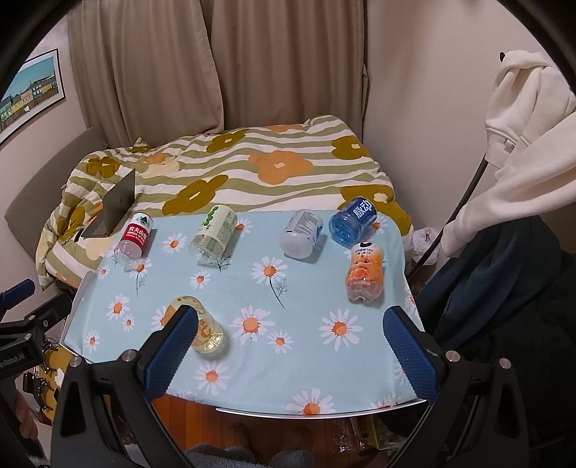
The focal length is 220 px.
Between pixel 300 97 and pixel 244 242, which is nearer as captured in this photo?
pixel 244 242

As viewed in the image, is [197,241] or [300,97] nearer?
[197,241]

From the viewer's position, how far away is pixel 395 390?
0.235 m

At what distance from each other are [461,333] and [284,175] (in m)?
0.856

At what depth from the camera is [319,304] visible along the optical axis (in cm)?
34.1

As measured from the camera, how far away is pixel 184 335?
96 mm

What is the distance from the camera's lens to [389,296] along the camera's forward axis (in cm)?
33.9

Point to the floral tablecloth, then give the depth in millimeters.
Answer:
(306,360), 283 millimeters

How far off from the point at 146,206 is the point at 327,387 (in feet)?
3.321

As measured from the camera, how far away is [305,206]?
2.137 feet

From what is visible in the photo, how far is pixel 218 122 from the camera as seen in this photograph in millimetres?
1290

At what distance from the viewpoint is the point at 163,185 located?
0.958 meters

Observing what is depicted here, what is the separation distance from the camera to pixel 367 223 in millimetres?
393

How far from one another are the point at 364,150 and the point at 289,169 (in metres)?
0.413

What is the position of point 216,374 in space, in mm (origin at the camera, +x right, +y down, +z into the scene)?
(-104, 187, 268)

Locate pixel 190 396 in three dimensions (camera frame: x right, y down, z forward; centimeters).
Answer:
(-14.2, 21.8, 24.1)

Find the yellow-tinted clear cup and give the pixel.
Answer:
(201, 325)

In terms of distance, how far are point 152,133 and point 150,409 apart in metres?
1.959

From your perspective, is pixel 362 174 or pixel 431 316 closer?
pixel 431 316
